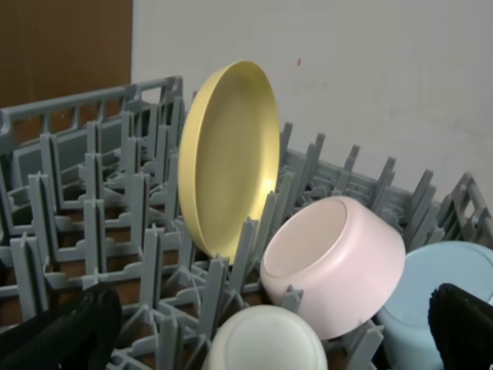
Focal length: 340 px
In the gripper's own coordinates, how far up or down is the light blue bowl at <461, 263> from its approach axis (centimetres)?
down 8.5
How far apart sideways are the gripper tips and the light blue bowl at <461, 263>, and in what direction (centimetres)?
right 13.9
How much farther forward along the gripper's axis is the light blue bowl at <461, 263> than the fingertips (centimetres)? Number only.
12.1
